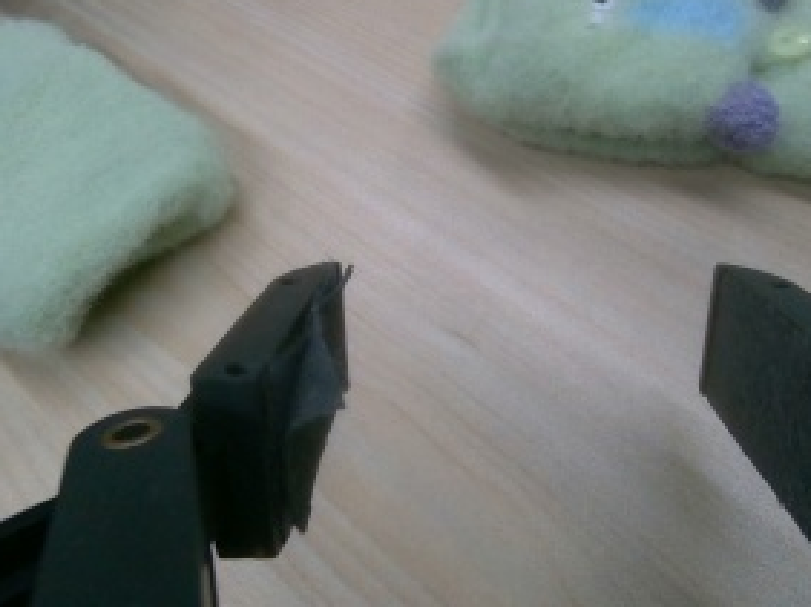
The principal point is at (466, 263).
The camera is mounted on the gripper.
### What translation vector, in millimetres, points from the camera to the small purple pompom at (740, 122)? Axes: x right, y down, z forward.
(58, -30, 131)

